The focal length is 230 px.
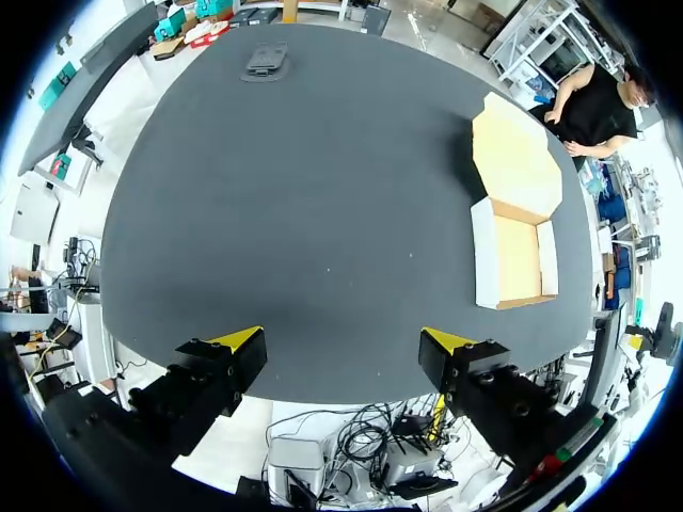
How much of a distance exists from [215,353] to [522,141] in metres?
0.441

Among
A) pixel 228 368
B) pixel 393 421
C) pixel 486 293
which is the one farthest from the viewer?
pixel 393 421

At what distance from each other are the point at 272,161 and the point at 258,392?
10.75 inches

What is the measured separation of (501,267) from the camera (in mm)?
282

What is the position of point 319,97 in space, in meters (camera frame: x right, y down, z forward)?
(-0.035, -0.227, 0.278)

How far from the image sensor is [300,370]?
0.219 meters

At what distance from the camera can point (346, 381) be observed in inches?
8.85

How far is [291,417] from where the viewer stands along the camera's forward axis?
2.520 ft

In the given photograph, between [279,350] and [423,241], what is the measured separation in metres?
0.210

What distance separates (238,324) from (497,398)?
0.237 m

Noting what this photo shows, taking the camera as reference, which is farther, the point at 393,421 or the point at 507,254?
the point at 393,421

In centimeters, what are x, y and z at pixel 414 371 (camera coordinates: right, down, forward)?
(8.8, 15.0, 23.9)

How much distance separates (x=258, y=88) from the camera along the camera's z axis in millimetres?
265

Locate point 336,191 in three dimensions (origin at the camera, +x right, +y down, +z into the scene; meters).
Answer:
(-0.008, -0.069, 0.257)

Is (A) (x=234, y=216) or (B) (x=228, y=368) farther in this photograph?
(A) (x=234, y=216)

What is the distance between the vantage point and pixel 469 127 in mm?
322

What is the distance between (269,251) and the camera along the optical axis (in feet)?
0.767

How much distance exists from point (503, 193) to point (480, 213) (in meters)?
0.049

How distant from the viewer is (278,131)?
258mm

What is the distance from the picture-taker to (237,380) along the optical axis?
71 mm

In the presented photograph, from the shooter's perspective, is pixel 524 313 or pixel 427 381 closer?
pixel 427 381

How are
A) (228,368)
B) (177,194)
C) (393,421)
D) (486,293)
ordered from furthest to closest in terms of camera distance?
(393,421), (486,293), (177,194), (228,368)

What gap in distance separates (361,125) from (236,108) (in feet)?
0.609
